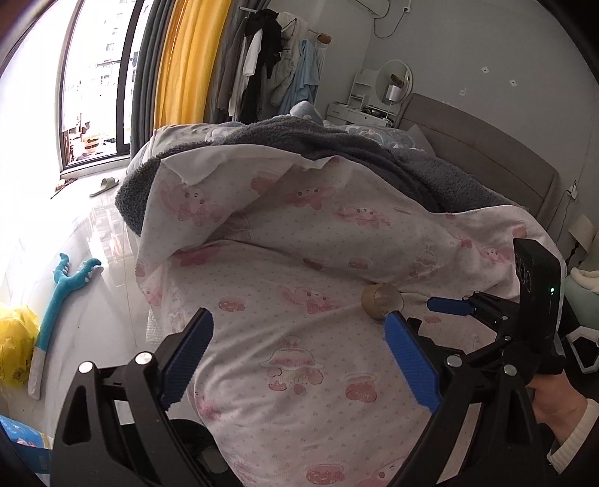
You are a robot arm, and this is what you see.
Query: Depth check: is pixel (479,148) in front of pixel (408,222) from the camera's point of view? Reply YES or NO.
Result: NO.
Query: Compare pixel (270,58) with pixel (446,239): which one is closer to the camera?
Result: Pixel (446,239), I think.
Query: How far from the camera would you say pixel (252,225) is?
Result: Depth: 0.295 metres.
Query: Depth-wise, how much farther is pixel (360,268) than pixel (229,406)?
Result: Approximately 0.142 metres.
